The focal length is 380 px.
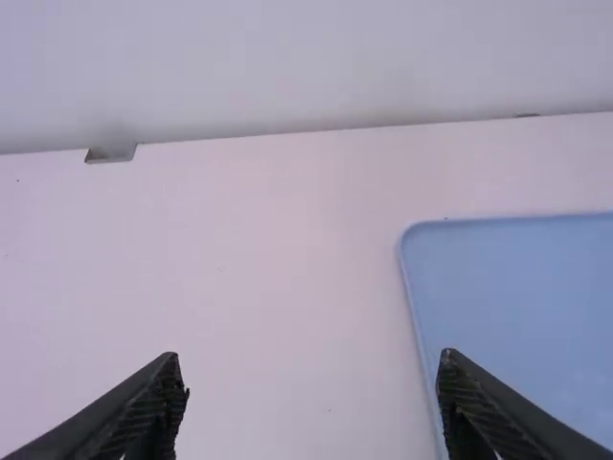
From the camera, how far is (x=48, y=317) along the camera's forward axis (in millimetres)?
364

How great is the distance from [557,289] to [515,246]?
0.185ft

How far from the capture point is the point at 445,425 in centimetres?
8.8

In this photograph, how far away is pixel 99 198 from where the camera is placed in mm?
454

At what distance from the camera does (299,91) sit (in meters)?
0.488

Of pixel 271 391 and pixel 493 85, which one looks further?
pixel 493 85

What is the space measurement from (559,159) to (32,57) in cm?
64.7

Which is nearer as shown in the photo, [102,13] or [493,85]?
[102,13]

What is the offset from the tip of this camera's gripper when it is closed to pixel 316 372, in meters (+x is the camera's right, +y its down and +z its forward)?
(0.007, 0.084, 0.230)

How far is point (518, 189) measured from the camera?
439 mm

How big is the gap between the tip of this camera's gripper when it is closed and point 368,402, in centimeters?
24.3

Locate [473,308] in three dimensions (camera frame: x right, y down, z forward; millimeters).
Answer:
(156, 69, 353)

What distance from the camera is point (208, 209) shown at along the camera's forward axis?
437mm

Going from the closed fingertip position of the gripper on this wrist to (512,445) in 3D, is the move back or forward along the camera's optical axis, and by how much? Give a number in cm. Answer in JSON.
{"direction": "back", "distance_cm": 3.4}

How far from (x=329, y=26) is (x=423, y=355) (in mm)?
365

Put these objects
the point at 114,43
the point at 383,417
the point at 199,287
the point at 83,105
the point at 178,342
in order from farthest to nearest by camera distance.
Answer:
the point at 83,105 → the point at 114,43 → the point at 199,287 → the point at 178,342 → the point at 383,417

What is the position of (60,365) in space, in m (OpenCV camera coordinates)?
(-0.223, 0.119, 0.336)

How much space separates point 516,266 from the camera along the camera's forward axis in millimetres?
376

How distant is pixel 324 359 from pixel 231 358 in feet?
0.271

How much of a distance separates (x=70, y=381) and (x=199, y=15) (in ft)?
1.275

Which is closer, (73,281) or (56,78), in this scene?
(73,281)

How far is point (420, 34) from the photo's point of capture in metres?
0.438

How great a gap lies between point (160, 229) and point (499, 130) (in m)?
0.451

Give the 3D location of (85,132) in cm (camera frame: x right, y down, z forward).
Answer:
(-30.8, -14.1, 51.6)

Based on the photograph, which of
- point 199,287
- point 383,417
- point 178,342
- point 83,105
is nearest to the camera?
point 383,417

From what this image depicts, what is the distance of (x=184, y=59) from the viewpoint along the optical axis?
1.464 feet

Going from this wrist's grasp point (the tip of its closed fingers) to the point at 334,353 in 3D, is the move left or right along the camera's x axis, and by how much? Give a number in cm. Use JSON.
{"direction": "right", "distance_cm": 2.3}
